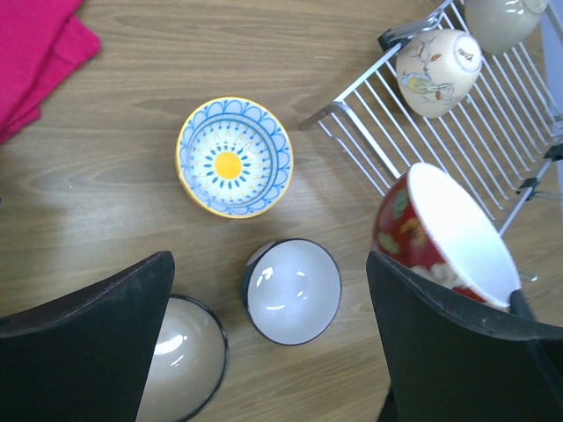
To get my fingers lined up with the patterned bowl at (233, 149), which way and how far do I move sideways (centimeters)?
5.0 cm to the left.
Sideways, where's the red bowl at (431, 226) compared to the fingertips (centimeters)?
9.6 cm to the right.
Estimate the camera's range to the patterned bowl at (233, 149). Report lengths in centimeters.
Around 39.0 cm.
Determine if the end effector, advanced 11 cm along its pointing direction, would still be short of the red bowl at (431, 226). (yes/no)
No.
